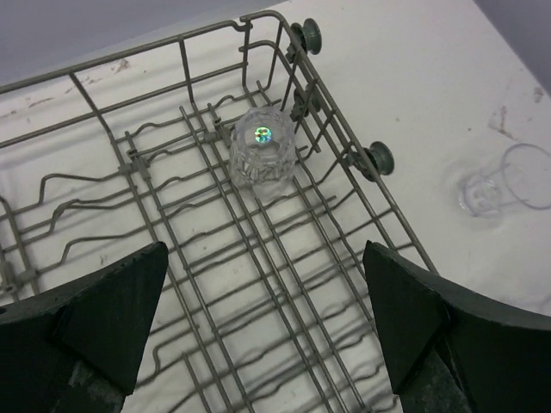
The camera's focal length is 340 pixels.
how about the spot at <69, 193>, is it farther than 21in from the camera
No.
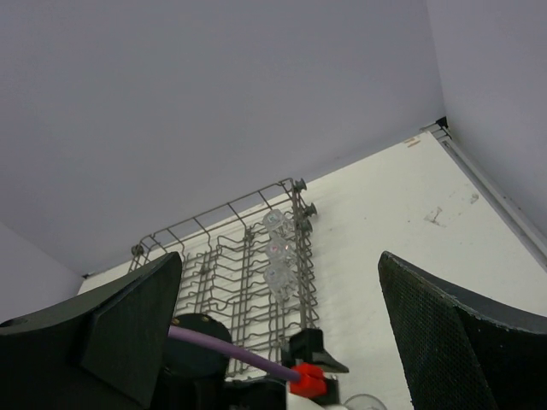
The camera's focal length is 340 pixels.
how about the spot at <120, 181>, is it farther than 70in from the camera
No.
